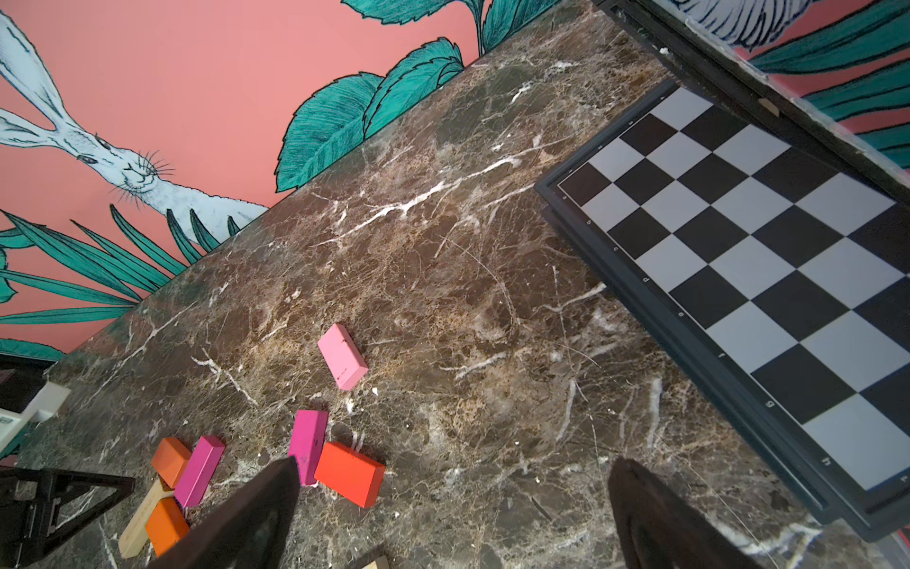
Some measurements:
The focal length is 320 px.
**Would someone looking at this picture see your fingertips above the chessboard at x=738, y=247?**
no

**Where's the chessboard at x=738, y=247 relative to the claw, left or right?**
right

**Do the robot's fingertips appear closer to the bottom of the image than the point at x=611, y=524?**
no

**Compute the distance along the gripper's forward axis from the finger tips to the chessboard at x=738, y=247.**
about 12.0 cm

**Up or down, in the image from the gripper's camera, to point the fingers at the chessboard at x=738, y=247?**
up

